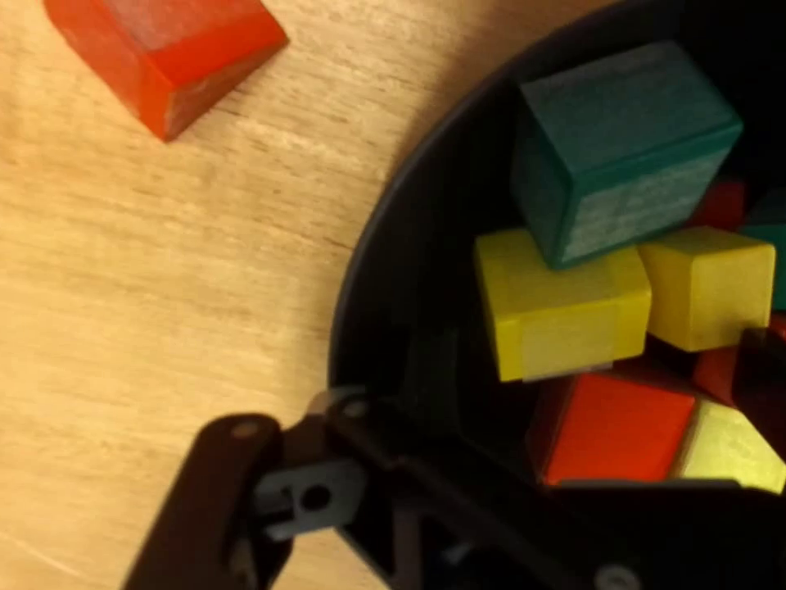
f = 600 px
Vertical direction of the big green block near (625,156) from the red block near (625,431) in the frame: up
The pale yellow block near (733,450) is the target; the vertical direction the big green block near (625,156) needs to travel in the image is down.
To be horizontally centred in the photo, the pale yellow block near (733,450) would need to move left.
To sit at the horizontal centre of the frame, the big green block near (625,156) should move left.
